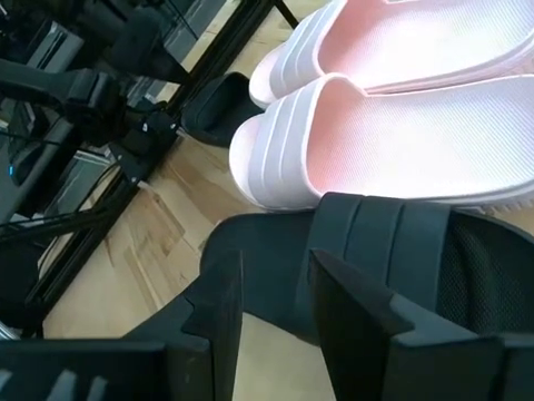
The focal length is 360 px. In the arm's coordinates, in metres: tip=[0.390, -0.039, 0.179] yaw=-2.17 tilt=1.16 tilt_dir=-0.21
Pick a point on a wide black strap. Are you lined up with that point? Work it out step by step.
Wide black strap: pixel (383, 233)
Going straight down, the gripper lands at: (414, 341)
Gap right in the picture ≈ 0.006 m, ignoring height (the point only appears left of the landing spot because of the viewpoint)
Gap up in the picture ≈ 0.048 m
Picture right, in the arm's axes = (cos(yaw), sin(yaw)) = (cos(-2.17), sin(-2.17)) = (-0.564, -0.826)
Picture up, in the arm's axes = (-sin(yaw), cos(yaw)) = (0.826, -0.564)
Move = gap right × picture right + gap up × picture up = 0.006 × (-0.564, -0.826) + 0.048 × (0.826, -0.564) = (0.036, -0.032) m
New position = tip + move = (0.390, -0.039) + (0.036, -0.032) = (0.426, -0.071) m
Length of the move = √(0.036² + (-0.032)²) = 0.048 m
Lined up (within 0.02 m)? 0.048 ≥ 0.02, so no
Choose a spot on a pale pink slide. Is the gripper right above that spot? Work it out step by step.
Pale pink slide: pixel (412, 45)
Going straight down, the gripper lands at: (414, 341)
Gap right in the picture ≈ 0.055 m
Gap up in the picture ≈ 0.199 m
Picture right, in the arm's axes = (cos(yaw), sin(yaw)) = (cos(-2.17), sin(-2.17)) = (-0.564, -0.826)
Picture up, in the arm's axes = (-sin(yaw), cos(yaw)) = (0.826, -0.564)
Move = gap right × picture right + gap up × picture up = 0.055 × (-0.564, -0.826) + 0.199 × (0.826, -0.564) = (0.133, -0.158) m
New position = tip + move = (0.390, -0.039) + (0.133, -0.158) = (0.523, -0.197) m
Length of the move = √(0.133² + (-0.158)²) = 0.207 m
Lined up (within 0.02 m)? 0.207 ≥ 0.02, so no
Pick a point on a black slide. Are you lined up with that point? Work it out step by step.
Black slide: pixel (456, 260)
Going straight down, the gripper lands at: (414, 341)
Gap right in the picture ≈ 0.028 m
Gap up in the picture ≈ 0.040 m
Picture right, in the arm's axes = (cos(yaw), sin(yaw)) = (cos(-2.17), sin(-2.17)) = (-0.564, -0.826)
Picture up, in the arm's axes = (-sin(yaw), cos(yaw)) = (0.826, -0.564)
Move = gap right × picture right + gap up × picture up = 0.028 × (-0.564, -0.826) + 0.040 × (0.826, -0.564) = (0.017, -0.046) m
New position = tip + move = (0.390, -0.039) + (0.017, -0.046) = (0.407, -0.085) m
Length of the move = √(0.017² + (-0.046)²) = 0.049 m
Lined up (within 0.02 m)? 0.049 ≥ 0.02, so no
